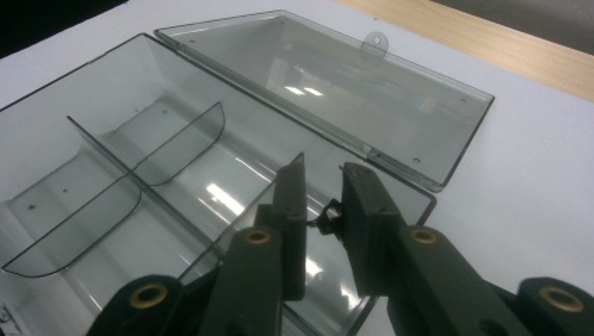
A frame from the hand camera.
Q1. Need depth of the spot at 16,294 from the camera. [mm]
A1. It's 139 mm away.

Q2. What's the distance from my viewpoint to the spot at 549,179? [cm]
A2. 16.8 cm.

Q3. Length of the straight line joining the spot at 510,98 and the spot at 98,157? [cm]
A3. That's roughly 26.7 cm.

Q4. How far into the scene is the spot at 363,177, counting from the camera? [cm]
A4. Looks like 9.1 cm.

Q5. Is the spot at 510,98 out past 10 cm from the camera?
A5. Yes.

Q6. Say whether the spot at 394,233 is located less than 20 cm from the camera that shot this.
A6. Yes.

